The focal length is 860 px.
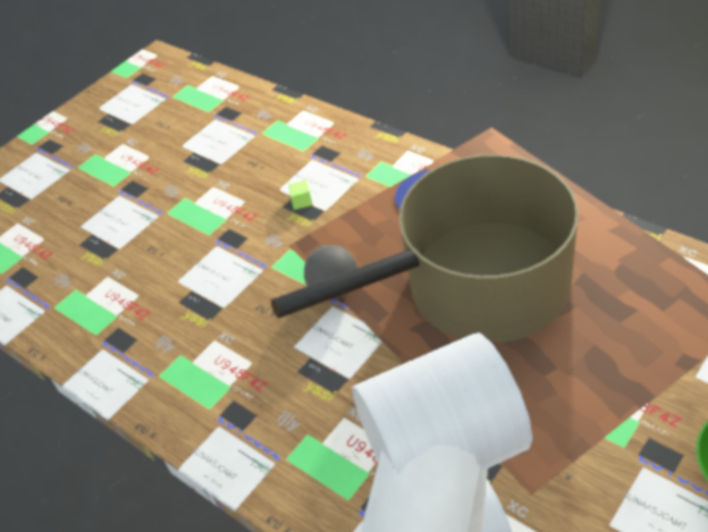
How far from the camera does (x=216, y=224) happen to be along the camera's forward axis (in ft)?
3.90

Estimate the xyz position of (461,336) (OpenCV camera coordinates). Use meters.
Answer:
(0.124, 0.081, 0.991)

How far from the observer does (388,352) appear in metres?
1.00

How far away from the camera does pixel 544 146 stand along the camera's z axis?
2.18 meters

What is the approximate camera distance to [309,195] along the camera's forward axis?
1172mm

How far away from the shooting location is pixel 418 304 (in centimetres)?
102.3

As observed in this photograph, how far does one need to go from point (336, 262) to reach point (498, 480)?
1.028ft

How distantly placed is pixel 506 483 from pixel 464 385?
0.36 metres

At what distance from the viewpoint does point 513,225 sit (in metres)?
1.10

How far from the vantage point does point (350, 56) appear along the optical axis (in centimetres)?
258.2

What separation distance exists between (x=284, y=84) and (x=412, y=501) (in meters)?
2.13

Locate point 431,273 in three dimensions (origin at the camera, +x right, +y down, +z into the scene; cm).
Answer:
(8.4, 0.8, 93.5)

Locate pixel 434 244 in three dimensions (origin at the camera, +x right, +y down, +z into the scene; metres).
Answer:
(0.103, -0.027, 1.097)

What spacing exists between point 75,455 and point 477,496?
1311 millimetres

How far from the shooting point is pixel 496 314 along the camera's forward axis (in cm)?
94.5

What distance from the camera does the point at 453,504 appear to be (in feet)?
1.71
